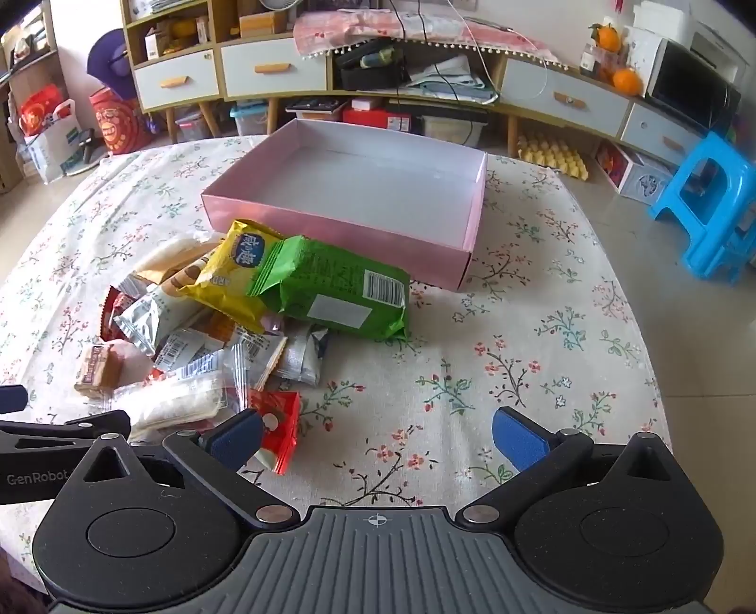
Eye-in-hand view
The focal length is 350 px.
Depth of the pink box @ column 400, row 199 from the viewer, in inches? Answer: about 13.7 inches
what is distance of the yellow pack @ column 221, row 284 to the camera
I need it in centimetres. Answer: about 20.7 centimetres
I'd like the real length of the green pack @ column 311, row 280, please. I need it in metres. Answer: about 0.100 metres
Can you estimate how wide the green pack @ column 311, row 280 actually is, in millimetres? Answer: about 49 millimetres
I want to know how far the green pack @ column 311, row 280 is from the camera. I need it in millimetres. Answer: about 203 millimetres
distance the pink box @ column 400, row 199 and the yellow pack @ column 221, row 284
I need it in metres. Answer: about 0.215 metres
